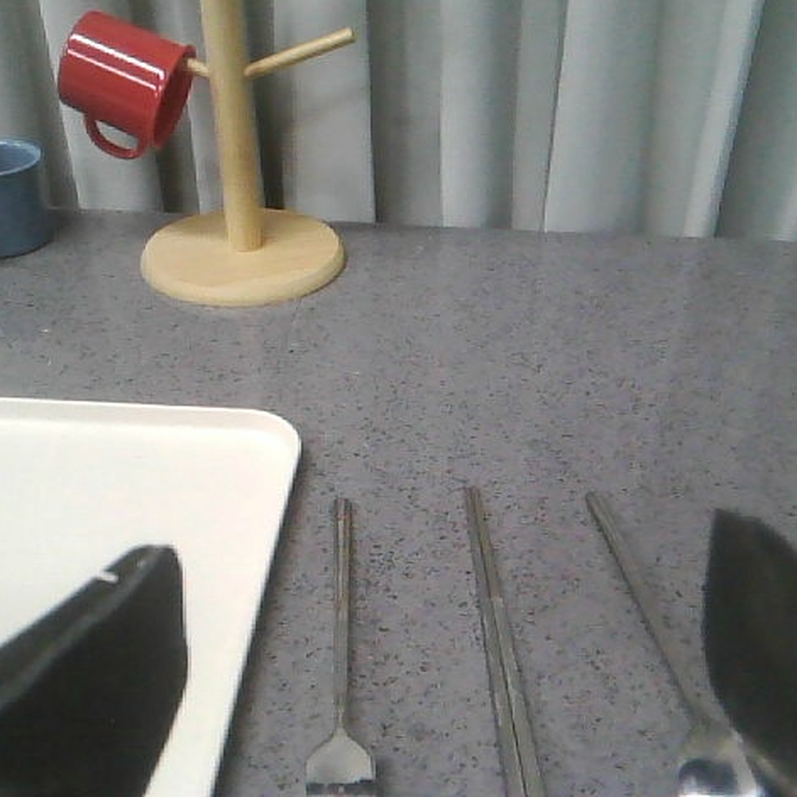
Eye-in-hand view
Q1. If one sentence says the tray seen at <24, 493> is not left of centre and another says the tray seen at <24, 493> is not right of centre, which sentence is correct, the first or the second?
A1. The second.

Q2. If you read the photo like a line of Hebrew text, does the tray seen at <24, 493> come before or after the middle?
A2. After.

